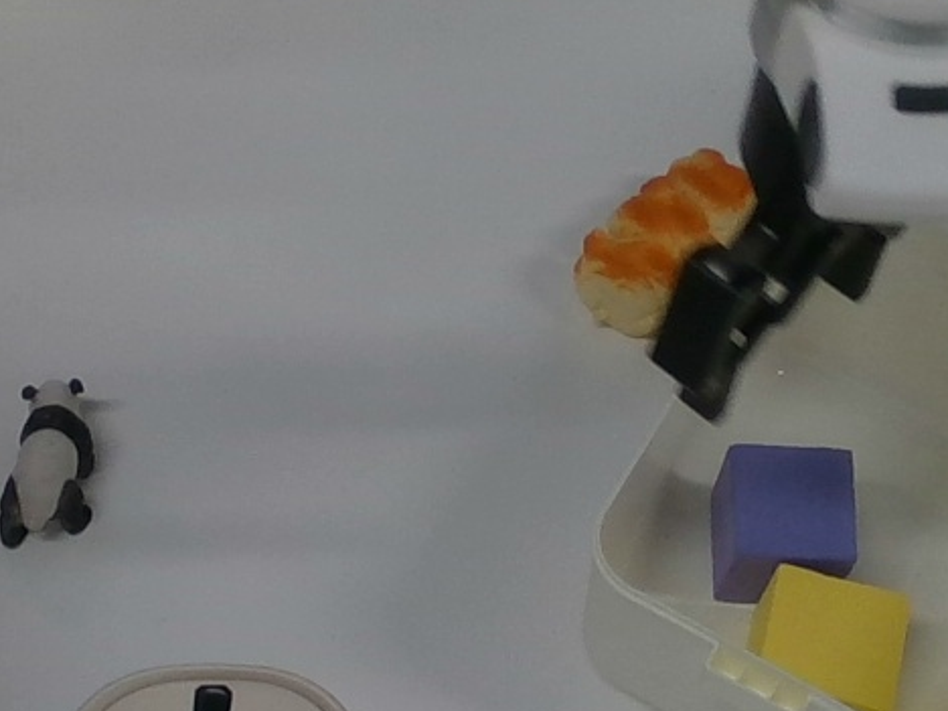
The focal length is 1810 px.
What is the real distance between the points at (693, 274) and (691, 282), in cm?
0.3
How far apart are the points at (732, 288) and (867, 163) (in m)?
0.101
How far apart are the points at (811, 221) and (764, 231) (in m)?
0.023
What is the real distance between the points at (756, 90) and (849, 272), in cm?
15.2
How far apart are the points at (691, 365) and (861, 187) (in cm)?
14.1
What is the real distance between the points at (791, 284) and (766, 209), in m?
0.038
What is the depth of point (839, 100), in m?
0.553
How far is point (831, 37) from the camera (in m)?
0.558
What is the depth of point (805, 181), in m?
0.627
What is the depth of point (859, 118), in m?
0.551
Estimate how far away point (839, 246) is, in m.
0.664
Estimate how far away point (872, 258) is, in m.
0.745
